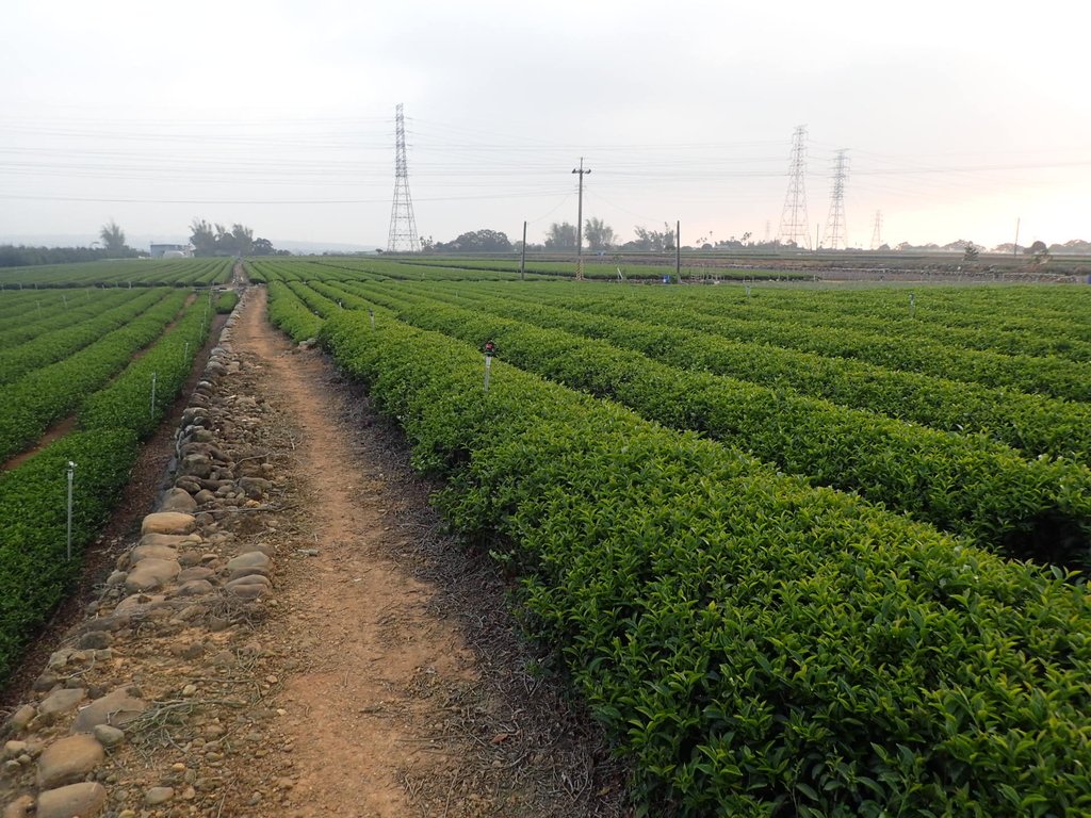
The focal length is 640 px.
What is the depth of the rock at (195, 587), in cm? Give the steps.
Opposite edges: (176, 589), (215, 586)
Physical size ≈ 33.1 cm
Size in the image = √((215 − 176)² + (589 − 586)²) = 39 px
Depth = focal length × physical size / size in the image = 640 × 33.1 / 39 = 543.2 cm
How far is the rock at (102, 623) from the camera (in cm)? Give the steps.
Opposite edges: (85, 626), (119, 627)
Physical size ≈ 26.4 cm
Size in the image = √((119 − 85)² + (627 − 626)²) = 34 px
Depth = focal length × physical size / size in the image = 640 × 26.4 / 34 = 496.9 cm
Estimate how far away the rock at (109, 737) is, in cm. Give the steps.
Opposite edges: (93, 734), (124, 734)
Physical size ≈ 18.2 cm
Size in the image = 124 − 93 = 31 px
Depth = focal length × physical size / size in the image = 640 × 18.2 / 31 = 375.7 cm
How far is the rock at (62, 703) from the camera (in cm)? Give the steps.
Opposite edges: (38, 714), (85, 689)
Physical size ≈ 33.2 cm
Size in the image = √((85 − 38)² + (714 − 689)²) = 53 px
Depth = focal length × physical size / size in the image = 640 × 33.2 / 53 = 400.9 cm
